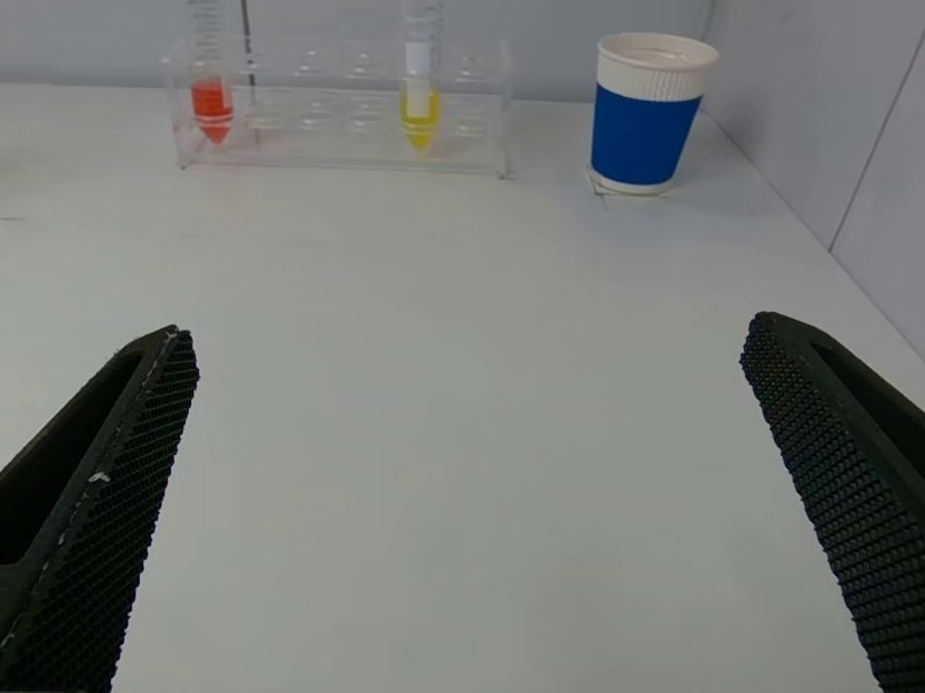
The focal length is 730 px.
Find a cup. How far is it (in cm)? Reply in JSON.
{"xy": [654, 65], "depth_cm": 44.5}
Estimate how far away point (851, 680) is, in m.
0.230
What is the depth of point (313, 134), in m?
0.550
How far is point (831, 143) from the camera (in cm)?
45.4
